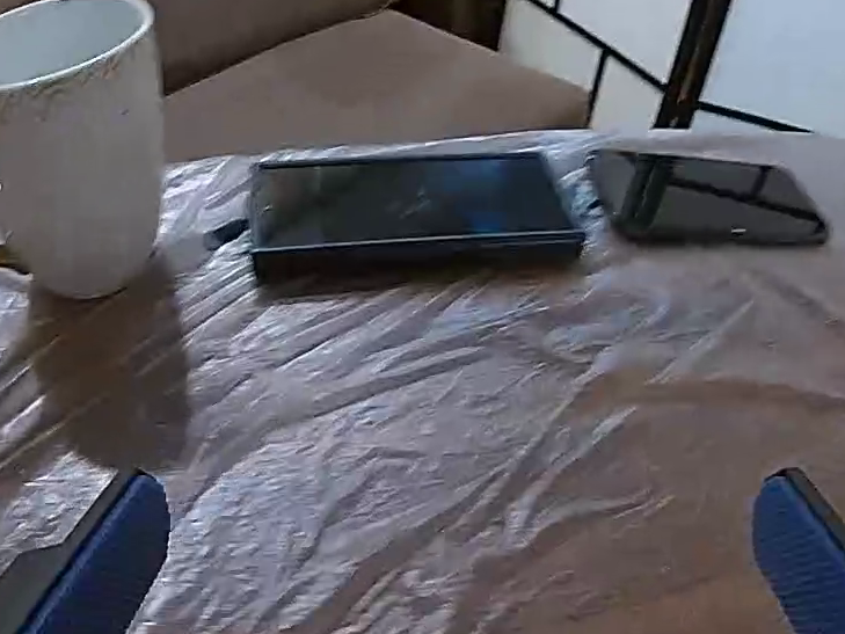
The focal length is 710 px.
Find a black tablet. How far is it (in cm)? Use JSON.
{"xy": [394, 208], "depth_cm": 32.6}
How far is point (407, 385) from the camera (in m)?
0.271
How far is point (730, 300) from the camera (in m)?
0.327
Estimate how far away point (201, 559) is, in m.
0.207
